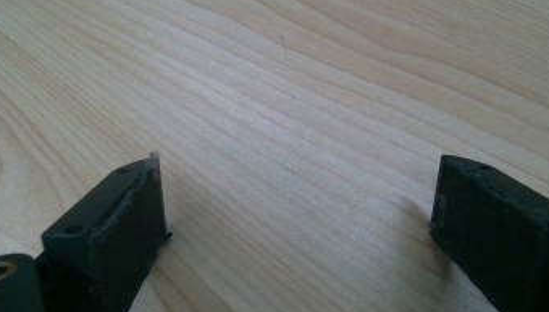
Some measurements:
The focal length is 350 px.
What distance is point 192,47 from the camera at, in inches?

5.5 inches

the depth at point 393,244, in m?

0.106 meters

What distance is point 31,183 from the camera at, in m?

0.111 meters

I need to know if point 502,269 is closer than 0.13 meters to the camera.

Yes

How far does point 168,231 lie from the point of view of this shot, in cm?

10.5 centimeters

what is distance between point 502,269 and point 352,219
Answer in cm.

4.5 centimeters

